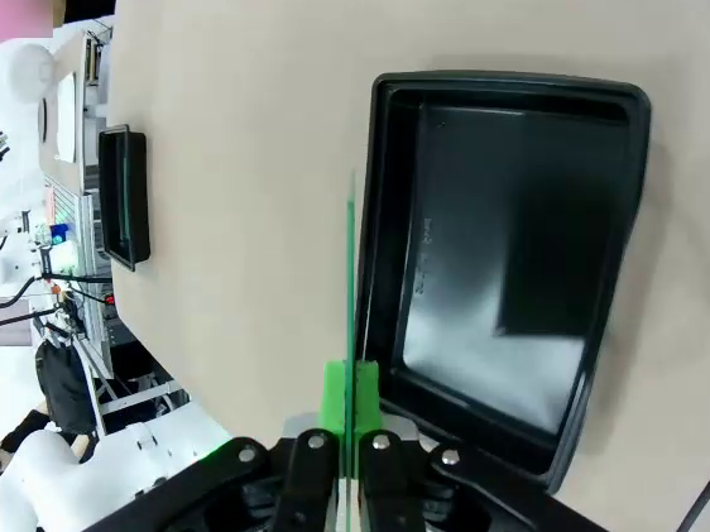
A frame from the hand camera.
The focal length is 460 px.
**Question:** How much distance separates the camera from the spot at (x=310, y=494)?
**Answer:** 8.4 cm

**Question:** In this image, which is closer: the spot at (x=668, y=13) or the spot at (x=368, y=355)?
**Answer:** the spot at (x=668, y=13)

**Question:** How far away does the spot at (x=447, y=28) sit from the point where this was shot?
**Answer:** 22.1 cm

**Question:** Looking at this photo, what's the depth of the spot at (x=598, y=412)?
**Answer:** 19.6 cm

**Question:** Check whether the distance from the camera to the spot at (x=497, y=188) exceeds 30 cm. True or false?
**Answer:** false

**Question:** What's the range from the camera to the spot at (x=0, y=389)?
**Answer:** 224.2 cm

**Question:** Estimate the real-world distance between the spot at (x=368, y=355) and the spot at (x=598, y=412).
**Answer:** 13.5 cm

